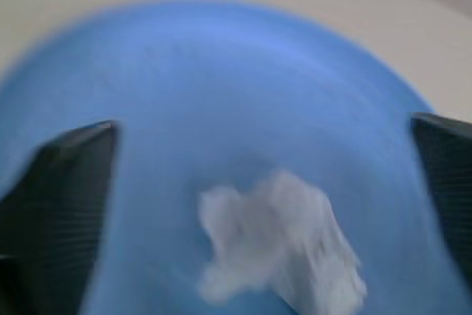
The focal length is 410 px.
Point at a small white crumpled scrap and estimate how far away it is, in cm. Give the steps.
Pixel: (279, 252)
Opposite edges: (200, 219), (361, 277)
Apparent size = sqrt((361 - 200)^2 + (277 - 219)^2) = 171 px
True size: about 6.3 cm
Depth = focal length * true size / apparent size = 410 * 6.3 / 171 = 15.1 cm
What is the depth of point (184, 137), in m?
0.185
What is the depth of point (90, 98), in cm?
18.2
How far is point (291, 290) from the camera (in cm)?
14.5
